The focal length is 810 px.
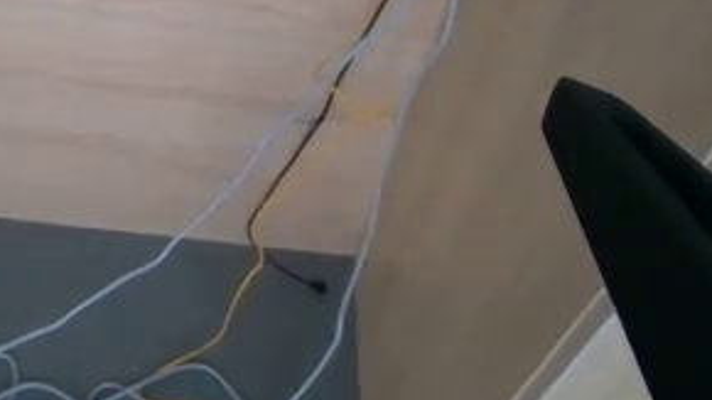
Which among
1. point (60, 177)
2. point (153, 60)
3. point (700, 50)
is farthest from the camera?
point (60, 177)

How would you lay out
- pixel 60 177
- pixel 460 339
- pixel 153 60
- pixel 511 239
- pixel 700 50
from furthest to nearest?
1. pixel 60 177
2. pixel 153 60
3. pixel 460 339
4. pixel 511 239
5. pixel 700 50

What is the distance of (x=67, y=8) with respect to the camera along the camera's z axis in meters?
0.996

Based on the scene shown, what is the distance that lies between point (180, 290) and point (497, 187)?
64.0cm

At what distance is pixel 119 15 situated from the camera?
1013 millimetres

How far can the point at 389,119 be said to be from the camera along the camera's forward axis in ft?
3.853

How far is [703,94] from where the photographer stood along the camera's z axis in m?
0.534

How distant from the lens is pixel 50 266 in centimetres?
127.4

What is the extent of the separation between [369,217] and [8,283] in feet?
1.885

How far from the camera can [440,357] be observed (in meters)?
0.949

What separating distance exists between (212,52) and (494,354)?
0.519 metres

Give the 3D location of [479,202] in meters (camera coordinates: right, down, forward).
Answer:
(0.118, 0.002, 0.876)

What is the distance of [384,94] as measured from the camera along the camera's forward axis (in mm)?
1134

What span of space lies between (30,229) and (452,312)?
73.5 cm

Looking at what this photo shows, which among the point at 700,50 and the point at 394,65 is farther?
the point at 394,65

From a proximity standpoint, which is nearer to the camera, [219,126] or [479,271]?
[479,271]

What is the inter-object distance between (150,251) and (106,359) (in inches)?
7.76

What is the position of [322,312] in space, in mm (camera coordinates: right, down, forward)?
(-57, 178, 1335)

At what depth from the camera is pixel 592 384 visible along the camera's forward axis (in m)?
0.685

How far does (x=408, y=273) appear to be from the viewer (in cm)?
109.2

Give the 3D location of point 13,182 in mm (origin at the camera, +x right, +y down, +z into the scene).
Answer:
(-539, -22, 1245)

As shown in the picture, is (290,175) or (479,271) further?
(290,175)

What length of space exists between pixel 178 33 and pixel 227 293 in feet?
1.499
